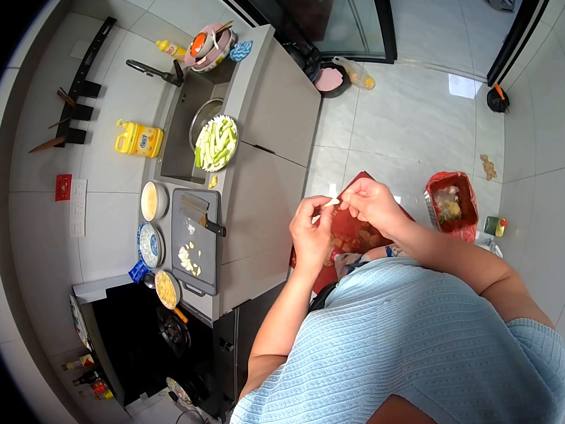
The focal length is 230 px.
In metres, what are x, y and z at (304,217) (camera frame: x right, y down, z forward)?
(0.035, 0.008, 0.360)

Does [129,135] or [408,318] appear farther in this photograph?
[129,135]

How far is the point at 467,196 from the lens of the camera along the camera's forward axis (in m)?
0.773

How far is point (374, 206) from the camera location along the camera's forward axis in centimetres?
33.3

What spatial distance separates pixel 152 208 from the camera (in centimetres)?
88.8

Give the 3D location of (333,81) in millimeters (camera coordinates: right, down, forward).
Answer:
(306, -864, 1280)

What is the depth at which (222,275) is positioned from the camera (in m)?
0.852

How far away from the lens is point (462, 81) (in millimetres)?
942

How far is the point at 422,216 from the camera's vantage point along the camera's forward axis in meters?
1.166

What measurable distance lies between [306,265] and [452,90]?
147.8 cm

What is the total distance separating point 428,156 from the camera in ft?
3.563

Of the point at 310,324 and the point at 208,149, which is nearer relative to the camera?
the point at 310,324

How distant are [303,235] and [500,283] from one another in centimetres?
33.4

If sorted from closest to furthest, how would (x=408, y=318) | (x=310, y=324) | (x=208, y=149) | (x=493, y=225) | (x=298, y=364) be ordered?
(x=408, y=318)
(x=298, y=364)
(x=310, y=324)
(x=208, y=149)
(x=493, y=225)

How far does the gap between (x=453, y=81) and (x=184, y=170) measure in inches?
69.43

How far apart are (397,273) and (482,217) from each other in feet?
3.734

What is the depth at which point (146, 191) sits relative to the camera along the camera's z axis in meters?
0.905

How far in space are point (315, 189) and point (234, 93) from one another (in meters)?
0.872

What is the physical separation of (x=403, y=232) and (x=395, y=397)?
24.6cm

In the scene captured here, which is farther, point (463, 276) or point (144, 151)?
point (144, 151)

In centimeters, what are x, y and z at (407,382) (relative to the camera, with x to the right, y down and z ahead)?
(11.1, 16.3, 14.2)

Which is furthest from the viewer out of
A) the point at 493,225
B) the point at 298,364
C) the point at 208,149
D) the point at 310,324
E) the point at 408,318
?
the point at 493,225

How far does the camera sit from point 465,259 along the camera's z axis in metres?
0.251
